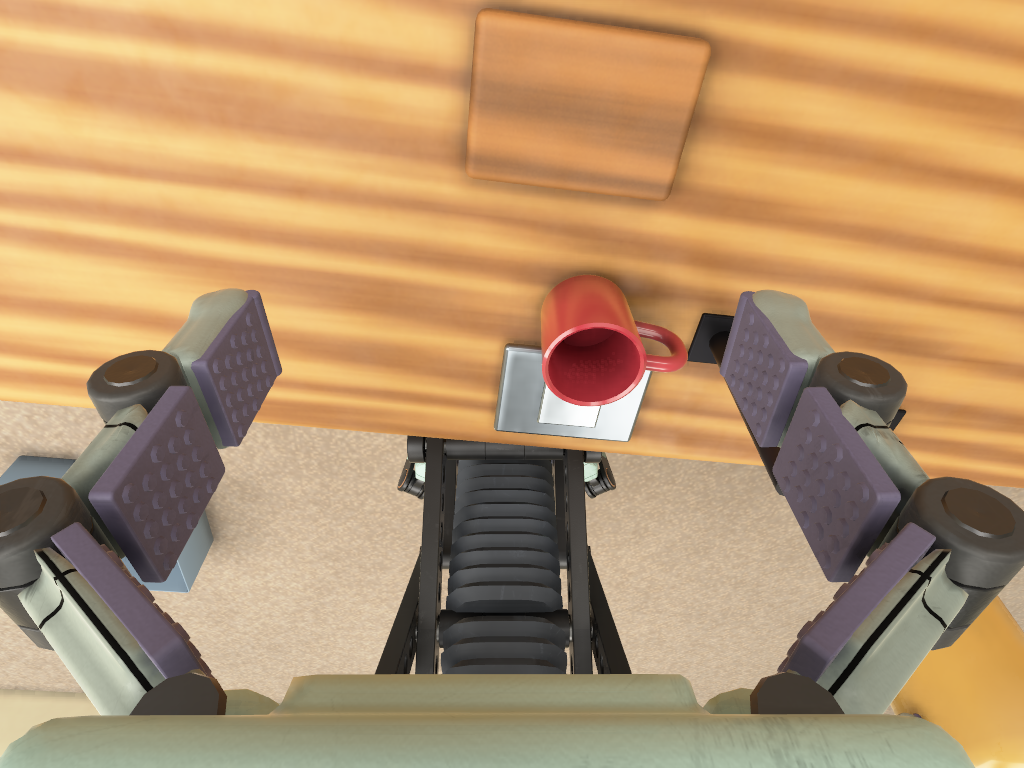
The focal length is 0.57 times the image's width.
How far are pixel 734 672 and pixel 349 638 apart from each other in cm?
149.2

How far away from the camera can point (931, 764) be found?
0.148 feet

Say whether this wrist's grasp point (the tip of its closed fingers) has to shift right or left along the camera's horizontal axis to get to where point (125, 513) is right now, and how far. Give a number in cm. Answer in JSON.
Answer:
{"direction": "left", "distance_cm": 5.5}

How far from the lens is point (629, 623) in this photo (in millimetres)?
2114

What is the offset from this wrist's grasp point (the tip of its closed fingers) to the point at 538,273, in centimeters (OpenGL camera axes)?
(2.1, 6.6, -28.4)

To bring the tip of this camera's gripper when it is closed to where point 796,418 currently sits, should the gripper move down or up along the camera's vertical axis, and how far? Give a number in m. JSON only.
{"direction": "down", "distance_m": 0.019}

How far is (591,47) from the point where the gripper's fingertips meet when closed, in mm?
251

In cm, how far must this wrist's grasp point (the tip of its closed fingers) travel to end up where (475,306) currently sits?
30.5

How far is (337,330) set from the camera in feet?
1.49

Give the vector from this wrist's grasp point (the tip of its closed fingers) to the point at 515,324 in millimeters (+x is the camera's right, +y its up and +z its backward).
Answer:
(5, 32, -311)

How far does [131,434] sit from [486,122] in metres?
0.30

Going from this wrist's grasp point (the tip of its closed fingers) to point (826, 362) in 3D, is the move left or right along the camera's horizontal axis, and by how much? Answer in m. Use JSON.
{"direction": "right", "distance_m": 0.060}

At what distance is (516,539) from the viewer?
76.8cm

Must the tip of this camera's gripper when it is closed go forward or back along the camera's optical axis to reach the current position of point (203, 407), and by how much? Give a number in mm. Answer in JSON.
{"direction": "back", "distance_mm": 23}

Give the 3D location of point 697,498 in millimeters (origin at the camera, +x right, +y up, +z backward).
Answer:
(531, -328, -1701)

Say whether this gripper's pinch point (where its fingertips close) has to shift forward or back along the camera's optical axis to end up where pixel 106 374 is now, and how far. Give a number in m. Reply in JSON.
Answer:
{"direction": "back", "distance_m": 0.035}

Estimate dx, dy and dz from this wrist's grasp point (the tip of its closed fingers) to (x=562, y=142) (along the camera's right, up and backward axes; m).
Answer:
(0.032, 0.130, -0.211)

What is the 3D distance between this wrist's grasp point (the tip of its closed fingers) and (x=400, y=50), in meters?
0.27

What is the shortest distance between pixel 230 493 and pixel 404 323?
4.815 feet

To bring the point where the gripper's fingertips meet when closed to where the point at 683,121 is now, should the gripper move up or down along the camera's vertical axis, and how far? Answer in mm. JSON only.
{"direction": "up", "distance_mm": 139}
